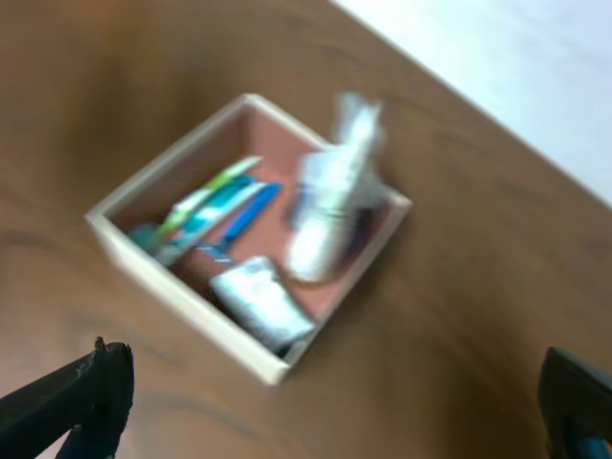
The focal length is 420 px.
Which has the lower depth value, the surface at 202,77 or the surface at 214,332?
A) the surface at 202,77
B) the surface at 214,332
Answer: B
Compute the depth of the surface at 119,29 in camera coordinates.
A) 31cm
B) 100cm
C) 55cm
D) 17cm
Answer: C
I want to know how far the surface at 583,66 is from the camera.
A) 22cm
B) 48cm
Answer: B
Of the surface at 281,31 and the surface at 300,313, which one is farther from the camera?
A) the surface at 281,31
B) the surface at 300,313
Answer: A
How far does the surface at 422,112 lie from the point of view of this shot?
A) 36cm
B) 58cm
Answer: B
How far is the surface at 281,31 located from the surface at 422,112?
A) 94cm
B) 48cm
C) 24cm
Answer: C
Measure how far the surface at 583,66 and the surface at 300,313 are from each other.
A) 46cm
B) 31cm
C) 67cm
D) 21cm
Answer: A
